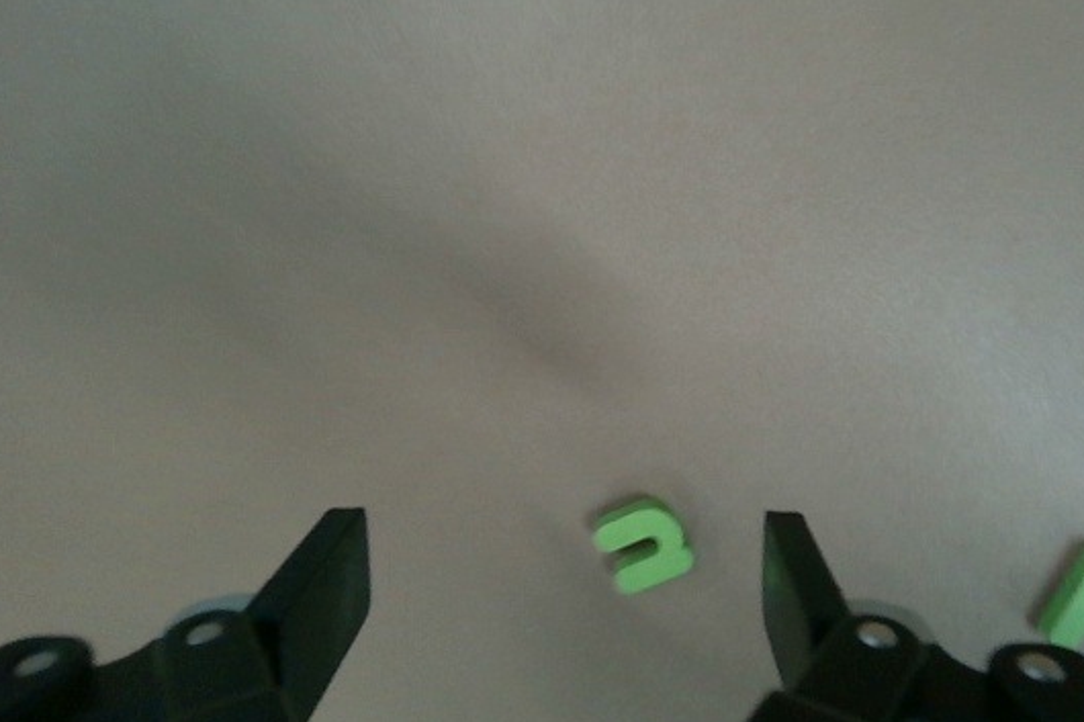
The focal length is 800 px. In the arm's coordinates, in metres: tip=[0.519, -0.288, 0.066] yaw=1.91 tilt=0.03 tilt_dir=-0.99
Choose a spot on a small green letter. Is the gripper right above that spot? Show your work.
Small green letter: at (641, 532)
Spot straight below the gripper: (585, 456)
Offset right in the image ≈ 0.017 m
Offset up in the image ≈ -0.022 m
Image right, in the arm's axes = (cos(yaw), sin(yaw)) = (cos(1.91), sin(1.91)) = (-0.333, 0.943)
Image up, in the arm's axes = (-sin(yaw), cos(yaw)) = (-0.943, -0.333)
Move = offset right × image right + offset up × image up = 0.017 × (-0.333, 0.943) + (-0.022) × (-0.943, -0.333) = (0.015, 0.023) m
Target = tip + move = (0.519, -0.288) + (0.015, 0.023) = (0.534, -0.265) m
Length of the move = √(0.015² + 0.023²) = 0.027 m
Lined up (within 0.02 m)? 0.027 ≥ 0.02, so no
